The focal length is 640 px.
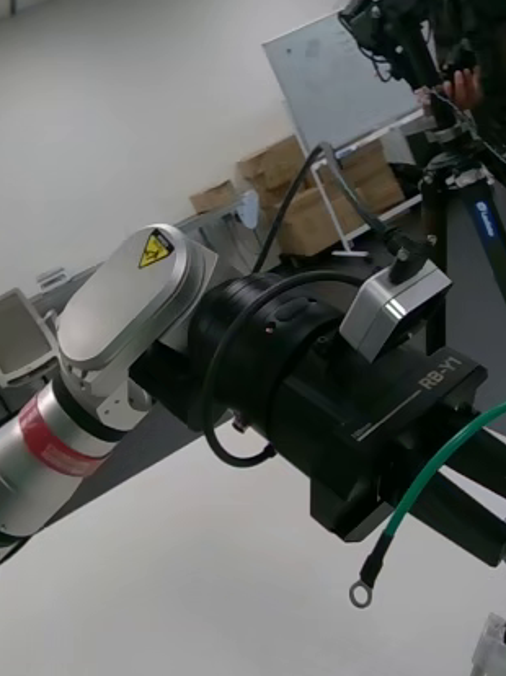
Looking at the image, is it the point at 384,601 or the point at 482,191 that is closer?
the point at 384,601

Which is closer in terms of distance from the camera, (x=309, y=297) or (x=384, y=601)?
(x=309, y=297)

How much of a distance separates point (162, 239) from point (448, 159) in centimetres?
77.5

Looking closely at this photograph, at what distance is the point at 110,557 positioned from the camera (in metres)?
0.966

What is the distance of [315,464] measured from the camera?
30.4 cm

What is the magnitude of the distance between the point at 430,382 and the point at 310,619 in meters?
0.432

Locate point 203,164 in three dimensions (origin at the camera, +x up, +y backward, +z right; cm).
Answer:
(149.8, -548.8, -42.5)

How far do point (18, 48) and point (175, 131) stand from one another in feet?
4.479

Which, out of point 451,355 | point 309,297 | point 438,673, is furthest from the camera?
point 438,673

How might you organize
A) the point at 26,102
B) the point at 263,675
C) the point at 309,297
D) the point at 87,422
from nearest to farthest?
the point at 309,297
the point at 87,422
the point at 263,675
the point at 26,102

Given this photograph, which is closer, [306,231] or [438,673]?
[438,673]

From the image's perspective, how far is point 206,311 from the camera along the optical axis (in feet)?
1.270

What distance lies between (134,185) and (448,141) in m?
4.595

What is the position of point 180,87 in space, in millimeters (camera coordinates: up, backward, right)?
(2129, -5389, -614)

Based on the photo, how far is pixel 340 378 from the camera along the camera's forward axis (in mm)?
324

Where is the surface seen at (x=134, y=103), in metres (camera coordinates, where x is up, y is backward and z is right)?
(1.952, -5.298, -0.982)

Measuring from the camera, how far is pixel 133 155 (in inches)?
209.58

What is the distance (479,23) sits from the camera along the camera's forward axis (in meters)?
0.857

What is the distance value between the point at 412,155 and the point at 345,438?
5697mm

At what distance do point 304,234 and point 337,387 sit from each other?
5059mm

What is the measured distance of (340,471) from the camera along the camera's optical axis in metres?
0.293

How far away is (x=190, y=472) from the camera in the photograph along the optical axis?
1.108m

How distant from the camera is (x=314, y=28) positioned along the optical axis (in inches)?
186.52
